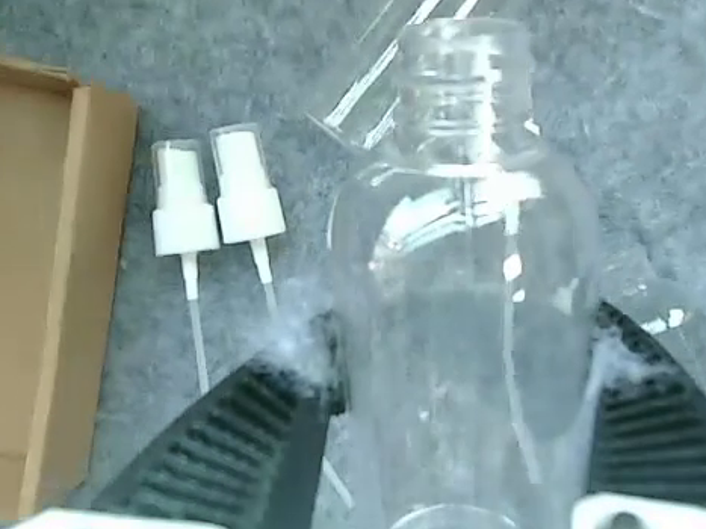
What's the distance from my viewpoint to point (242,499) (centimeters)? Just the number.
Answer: 9.0
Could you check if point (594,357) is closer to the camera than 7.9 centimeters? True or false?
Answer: False
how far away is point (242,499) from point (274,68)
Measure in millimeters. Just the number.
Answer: 191
